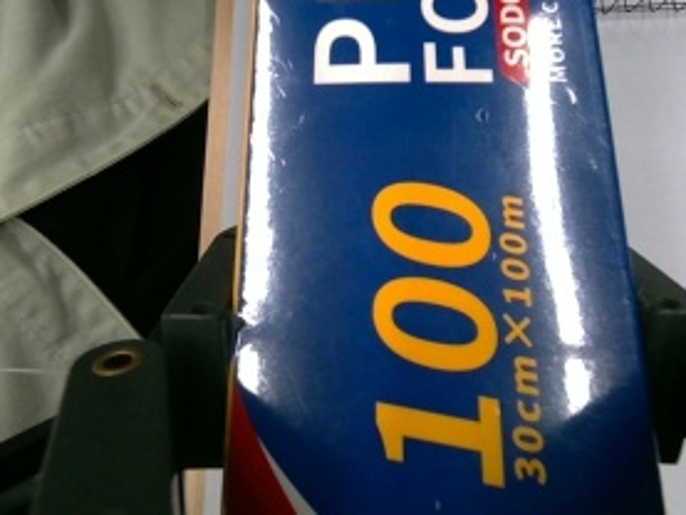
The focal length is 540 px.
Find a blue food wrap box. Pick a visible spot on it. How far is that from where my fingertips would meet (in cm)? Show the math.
Where the fingertips would meet: pixel (403, 249), depth ≈ 11.2 cm
Blue food wrap box: pixel (429, 169), depth ≈ 8.6 cm
Ahead = object depth − fingertip depth = 8.6 − 11.2 = -2.6 cm
Right of the fingertips ≈ 0.2 cm
Down from the fingertips ≈ -1.4 cm
Total distance = √(ahead² + right² + down²) = √((-2.6)² + 0.2² + (-1.4)²) = 3.0 cm
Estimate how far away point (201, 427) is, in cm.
7.6
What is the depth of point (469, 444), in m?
0.072
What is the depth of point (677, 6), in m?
0.298
